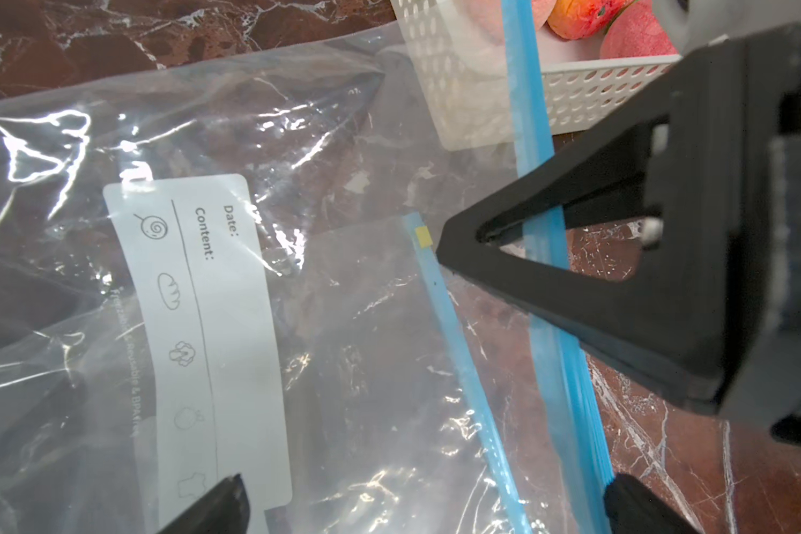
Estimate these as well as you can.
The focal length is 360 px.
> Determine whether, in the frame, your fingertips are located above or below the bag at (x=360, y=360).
Below
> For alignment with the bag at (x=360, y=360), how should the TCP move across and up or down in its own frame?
Left by 4.1 cm and down by 5.0 cm
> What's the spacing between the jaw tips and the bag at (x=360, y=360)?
Approx. 13.7 cm
